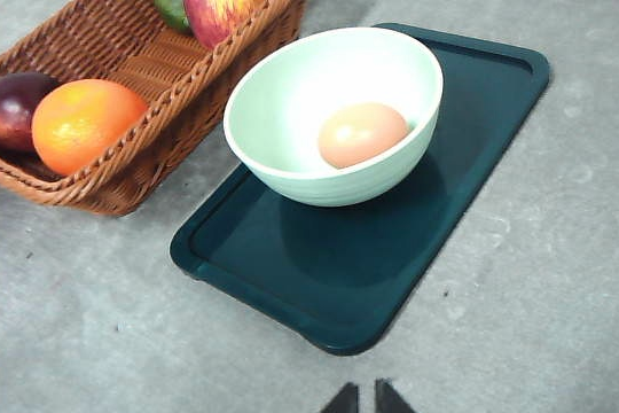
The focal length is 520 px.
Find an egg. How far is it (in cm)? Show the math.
Position in the image: (361, 134)
Edge pixels: (320, 152), (397, 113)
Span in pixels = √((397 - 320)² + (152 - 113)²) = 86 px
Physical span ≈ 5.4 cm
Depth = focal length × physical span / span in pixels = 520 × 5.4 / 86 = 32.7 cm
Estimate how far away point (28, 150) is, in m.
0.39
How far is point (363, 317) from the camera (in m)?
0.29
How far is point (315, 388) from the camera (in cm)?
27.9
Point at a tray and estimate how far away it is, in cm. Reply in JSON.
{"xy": [355, 277], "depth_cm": 30.7}
